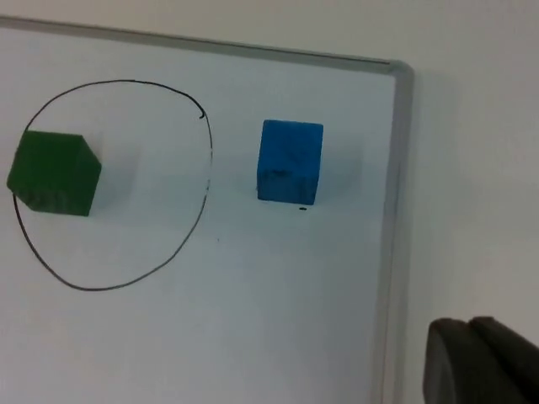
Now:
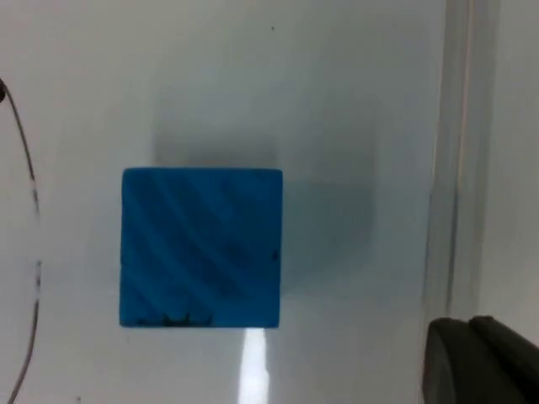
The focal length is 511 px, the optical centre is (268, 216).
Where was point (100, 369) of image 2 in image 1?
[229, 227]
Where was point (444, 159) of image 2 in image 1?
[394, 155]
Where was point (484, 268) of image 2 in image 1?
[413, 202]
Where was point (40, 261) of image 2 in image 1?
[209, 179]
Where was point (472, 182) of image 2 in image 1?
[407, 166]
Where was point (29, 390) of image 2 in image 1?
[195, 233]
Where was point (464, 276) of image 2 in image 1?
[403, 204]
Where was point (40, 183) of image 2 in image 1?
[214, 150]
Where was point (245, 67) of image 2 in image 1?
[308, 114]
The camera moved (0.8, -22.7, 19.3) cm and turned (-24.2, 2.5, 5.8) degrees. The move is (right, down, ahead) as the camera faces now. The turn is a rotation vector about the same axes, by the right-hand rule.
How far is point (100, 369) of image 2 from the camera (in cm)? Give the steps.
Same point in image 1: (229, 227)
Lens distortion: small
Corrected for the turn = (229, 227) rotated by (24.2, -2.5, -5.8) degrees = (192, 5)
Disparity in y = 5 − 369 = -364 px
Pixels from centre = 5 − 216 = -211 px
Depth = (focal length × move down − pixels from centre × move ahead) / disparity = (511 × (-22.7) − (-211) × 19.3) / (-364) = (-11599.7 − (-4072.3)) / (-364) = -7527.4 / (-364) = 20.7 cm
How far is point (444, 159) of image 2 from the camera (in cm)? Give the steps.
Same point in image 1: (394, 155)
Lens distortion: small
Corrected for the turn = (394, 155) rotated by (24.2, -2.5, -5.8) degrees = (369, -103)
Disparity in y = -103 − 159 = -262 px
Pixels from centre = -103 − 216 = -319 px
Depth = (focal length × move down − pixels from centre × move ahead) / disparity = (511 × (-22.7) − (-319) × 19.3) / (-262) = (-11599.7 − (-6156.7)) / (-262) = -5443 / (-262) = 20.8 cm
